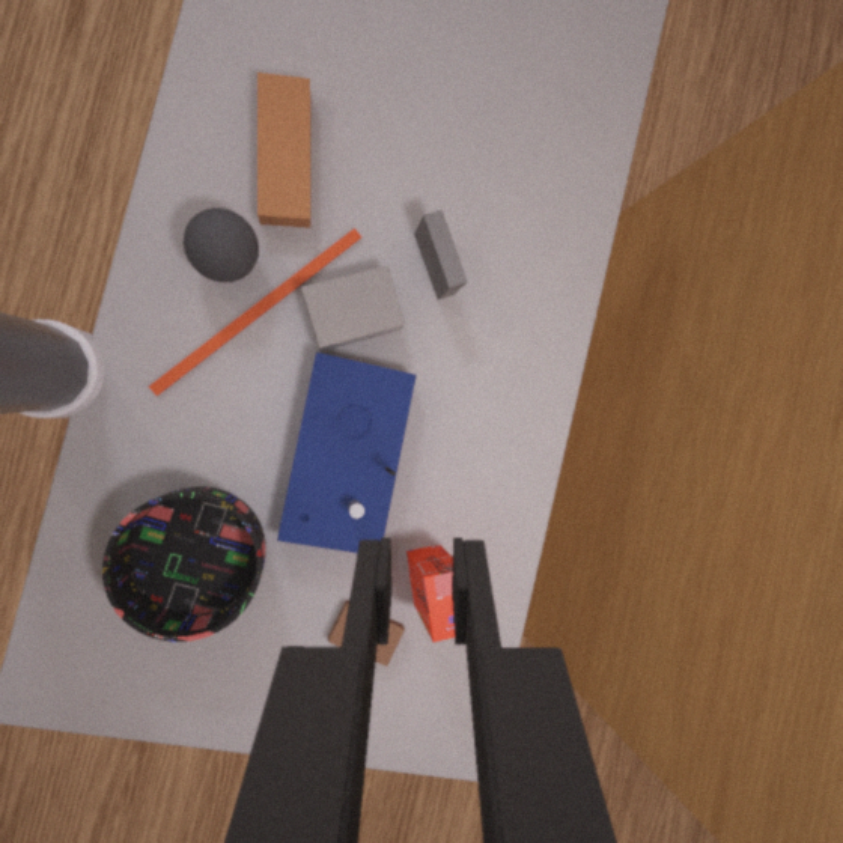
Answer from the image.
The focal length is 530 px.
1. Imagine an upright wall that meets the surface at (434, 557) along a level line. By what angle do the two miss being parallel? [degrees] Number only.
0
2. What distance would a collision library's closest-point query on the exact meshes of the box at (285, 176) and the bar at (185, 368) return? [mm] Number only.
27
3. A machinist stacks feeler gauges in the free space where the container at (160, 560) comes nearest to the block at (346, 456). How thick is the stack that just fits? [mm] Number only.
12
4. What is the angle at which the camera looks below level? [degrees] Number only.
79
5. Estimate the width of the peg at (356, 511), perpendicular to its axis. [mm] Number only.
14
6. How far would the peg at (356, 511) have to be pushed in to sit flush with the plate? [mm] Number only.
25
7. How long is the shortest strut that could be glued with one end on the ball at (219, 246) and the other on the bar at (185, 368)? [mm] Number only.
28
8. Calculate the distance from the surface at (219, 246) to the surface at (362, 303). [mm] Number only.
138
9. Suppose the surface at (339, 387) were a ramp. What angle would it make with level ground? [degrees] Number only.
0
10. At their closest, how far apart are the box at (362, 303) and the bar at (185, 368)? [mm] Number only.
8
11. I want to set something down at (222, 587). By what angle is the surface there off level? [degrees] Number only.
0
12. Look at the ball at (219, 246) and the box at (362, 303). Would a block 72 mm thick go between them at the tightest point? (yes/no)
no
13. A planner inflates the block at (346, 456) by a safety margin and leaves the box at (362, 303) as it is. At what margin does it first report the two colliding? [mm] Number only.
5
